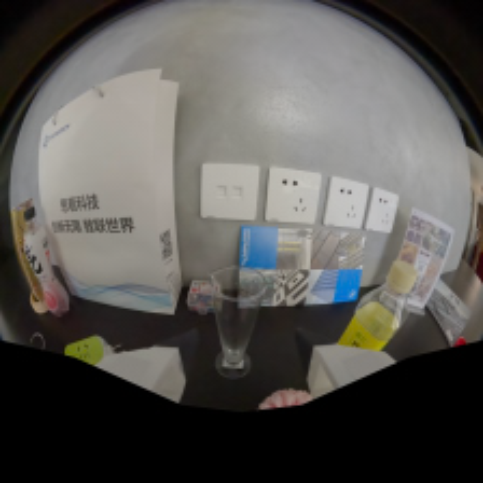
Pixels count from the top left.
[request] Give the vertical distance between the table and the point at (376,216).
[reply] Approx. 17.4 centimeters.
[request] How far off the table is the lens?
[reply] Approx. 23.3 centimeters.
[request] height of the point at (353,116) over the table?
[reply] Approx. 35.3 centimeters.
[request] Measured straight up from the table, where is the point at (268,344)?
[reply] Approx. 0.0 centimeters.
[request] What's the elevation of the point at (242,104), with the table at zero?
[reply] Approx. 32.6 centimeters.
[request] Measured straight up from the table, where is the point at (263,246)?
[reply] Approx. 10.2 centimeters.
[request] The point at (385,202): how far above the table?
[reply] Approx. 20.4 centimeters.
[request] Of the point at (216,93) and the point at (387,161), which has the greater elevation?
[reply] The point at (216,93).
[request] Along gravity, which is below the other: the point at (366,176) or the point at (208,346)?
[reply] The point at (208,346).
